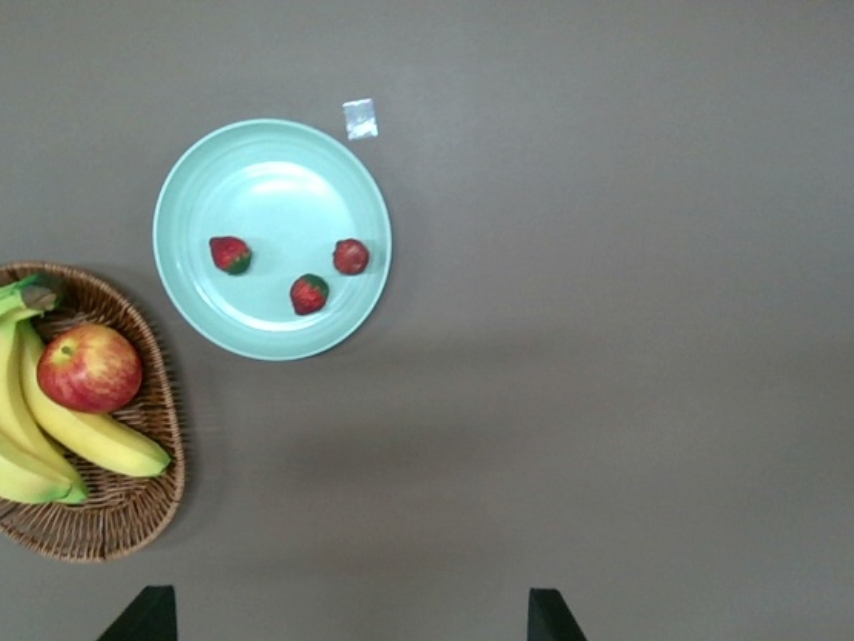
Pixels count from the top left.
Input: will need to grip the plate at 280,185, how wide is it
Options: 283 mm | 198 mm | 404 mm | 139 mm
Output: 198 mm
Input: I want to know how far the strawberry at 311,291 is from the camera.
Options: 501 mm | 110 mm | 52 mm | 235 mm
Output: 501 mm
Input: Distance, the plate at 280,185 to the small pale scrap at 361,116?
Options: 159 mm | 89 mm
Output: 89 mm
